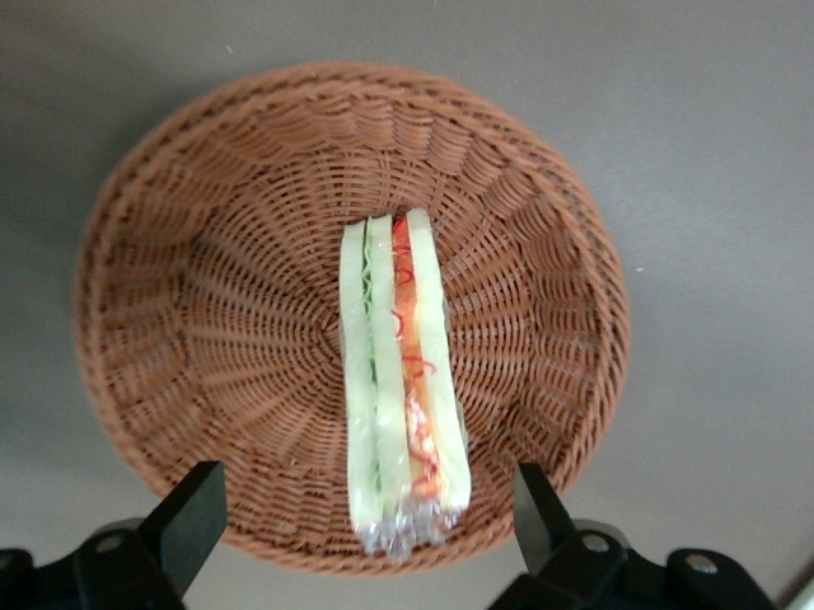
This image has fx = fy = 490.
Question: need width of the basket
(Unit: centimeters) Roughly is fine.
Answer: 29 cm.

